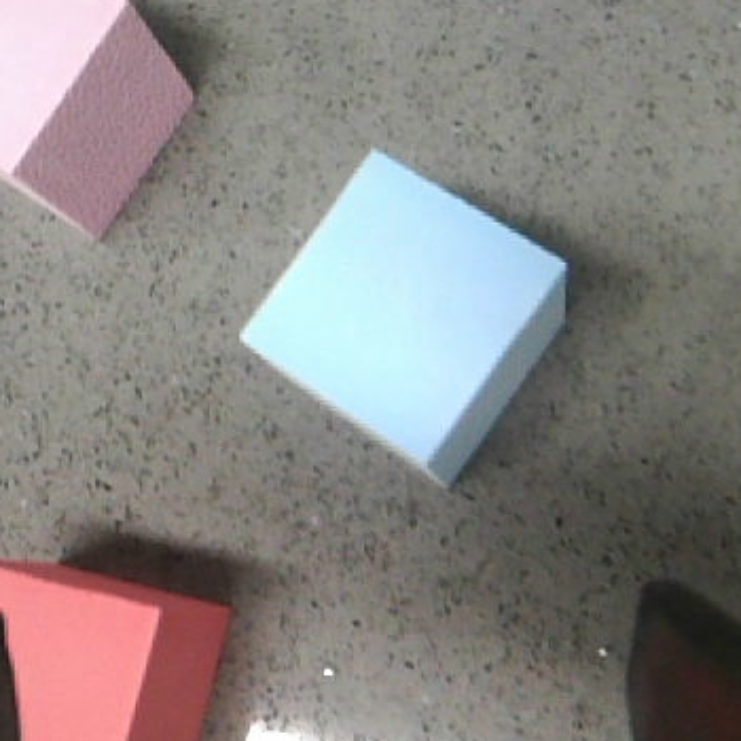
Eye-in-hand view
Question: How far am I from the smoother blue block at (x=416, y=310), measured at the fingertips? Tell me briefly.
Answer: roughly 6.0 in

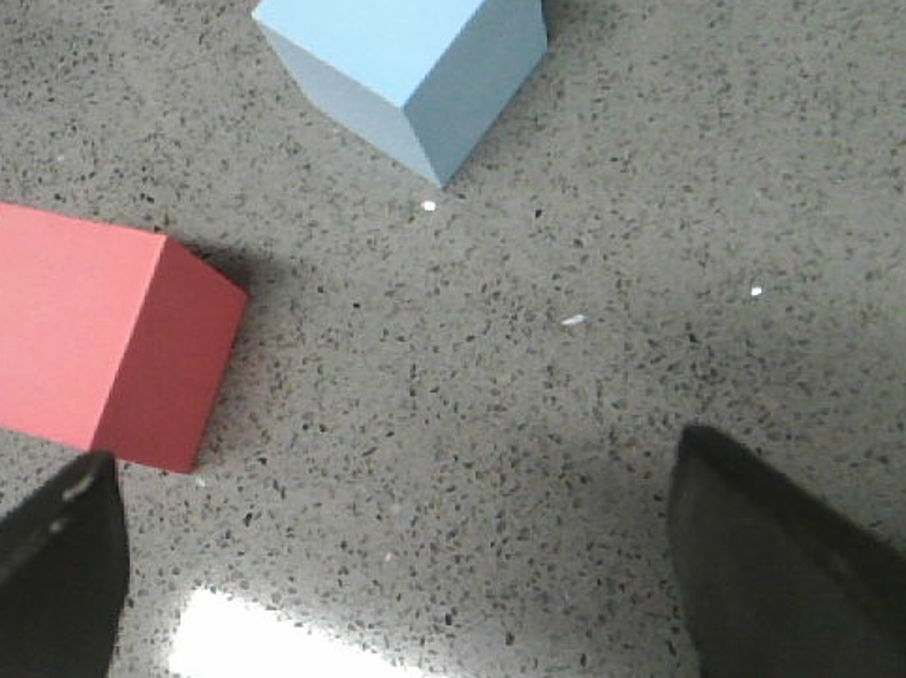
Question: How far am I from the smoother blue block at (x=405, y=23), measured at the fingertips? Tell me briefly.
Answer: roughly 6.8 in

